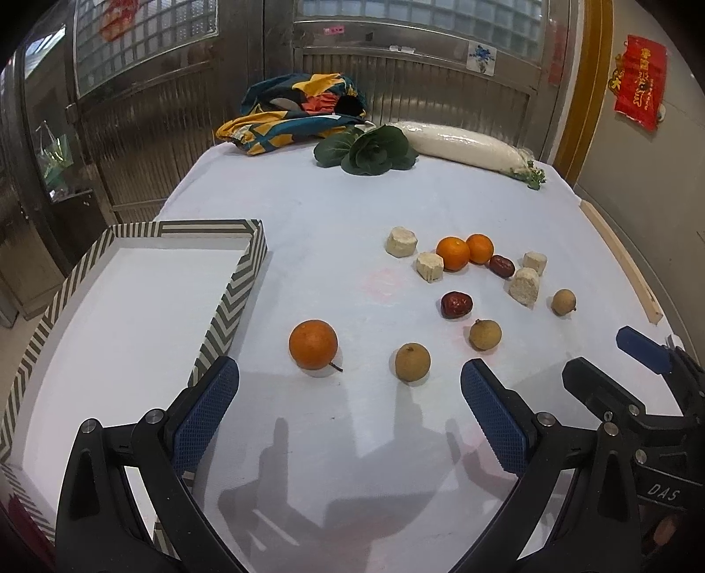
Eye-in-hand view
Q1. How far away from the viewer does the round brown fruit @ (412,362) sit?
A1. 16 cm

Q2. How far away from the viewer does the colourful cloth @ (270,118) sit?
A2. 44 cm

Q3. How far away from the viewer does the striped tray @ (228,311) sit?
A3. 18 cm

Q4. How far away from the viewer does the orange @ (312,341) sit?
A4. 16 cm

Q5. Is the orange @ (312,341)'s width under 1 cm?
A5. no

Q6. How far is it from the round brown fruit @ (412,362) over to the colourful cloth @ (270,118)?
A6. 50 cm

